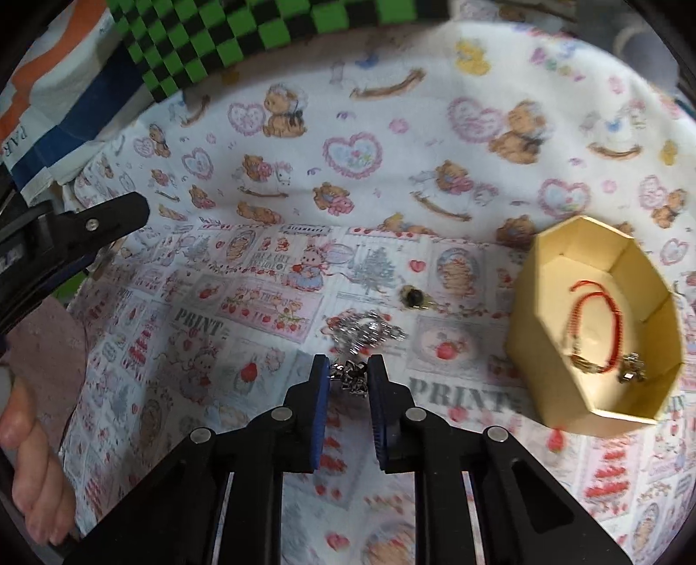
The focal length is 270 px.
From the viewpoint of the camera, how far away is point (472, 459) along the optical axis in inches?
2.34

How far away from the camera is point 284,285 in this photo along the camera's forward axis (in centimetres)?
17.7

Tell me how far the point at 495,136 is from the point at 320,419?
0.15 m

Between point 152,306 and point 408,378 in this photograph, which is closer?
point 408,378

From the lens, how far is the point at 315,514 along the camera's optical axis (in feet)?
0.30

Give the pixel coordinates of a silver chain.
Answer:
(365, 333)

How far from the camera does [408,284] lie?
161mm

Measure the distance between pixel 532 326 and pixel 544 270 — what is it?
7.2cm

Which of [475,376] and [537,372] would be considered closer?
[537,372]

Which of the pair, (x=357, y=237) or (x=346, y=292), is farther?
(x=357, y=237)

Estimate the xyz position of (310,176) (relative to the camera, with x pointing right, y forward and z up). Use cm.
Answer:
(-2.5, 17.0, 7.2)

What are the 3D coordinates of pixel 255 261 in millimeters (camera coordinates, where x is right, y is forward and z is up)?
(-70, 196, 16)

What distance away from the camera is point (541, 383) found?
9.4 centimetres

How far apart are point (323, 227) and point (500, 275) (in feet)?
0.44

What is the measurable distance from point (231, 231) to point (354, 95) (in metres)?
0.17

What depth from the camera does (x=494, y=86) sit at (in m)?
0.09

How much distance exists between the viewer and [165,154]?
176mm

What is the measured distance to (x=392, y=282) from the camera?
6.46 inches
